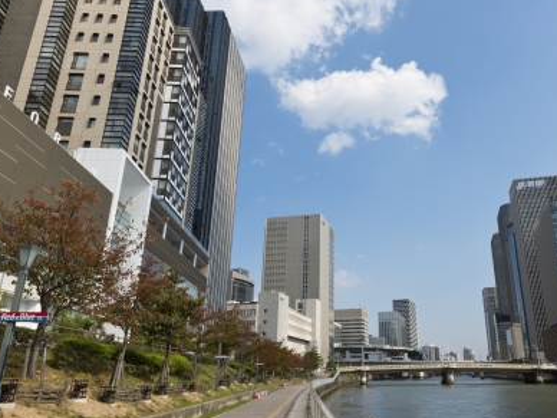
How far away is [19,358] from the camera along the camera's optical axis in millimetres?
18709

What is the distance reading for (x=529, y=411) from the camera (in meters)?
35.9

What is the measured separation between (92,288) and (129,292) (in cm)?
273

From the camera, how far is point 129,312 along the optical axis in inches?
751

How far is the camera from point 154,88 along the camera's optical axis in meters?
66.8

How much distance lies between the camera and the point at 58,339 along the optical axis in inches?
903

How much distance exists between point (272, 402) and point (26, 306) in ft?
59.5

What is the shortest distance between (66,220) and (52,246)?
37.8 inches

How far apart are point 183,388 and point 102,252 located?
1370 cm

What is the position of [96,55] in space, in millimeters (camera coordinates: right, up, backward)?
(-22623, 19536, -62243)

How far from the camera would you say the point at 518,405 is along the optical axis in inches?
1660

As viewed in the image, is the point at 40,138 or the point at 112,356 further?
the point at 40,138

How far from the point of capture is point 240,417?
21.0 m

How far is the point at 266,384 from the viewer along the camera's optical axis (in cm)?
5663

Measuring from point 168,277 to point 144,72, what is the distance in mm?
45343

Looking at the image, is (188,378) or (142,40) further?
(142,40)

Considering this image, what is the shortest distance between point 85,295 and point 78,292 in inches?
10.8

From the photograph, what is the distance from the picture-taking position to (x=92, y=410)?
15260 mm

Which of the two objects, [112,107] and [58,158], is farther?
[112,107]

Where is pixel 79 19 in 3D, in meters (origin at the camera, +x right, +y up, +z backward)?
(-26.06, 25.36, -65.97)

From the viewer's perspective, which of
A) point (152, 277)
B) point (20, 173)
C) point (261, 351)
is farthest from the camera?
point (261, 351)

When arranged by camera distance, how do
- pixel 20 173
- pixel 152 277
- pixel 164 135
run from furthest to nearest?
pixel 164 135
pixel 20 173
pixel 152 277

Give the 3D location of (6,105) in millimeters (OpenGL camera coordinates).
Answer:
(-16899, 6466, -31601)
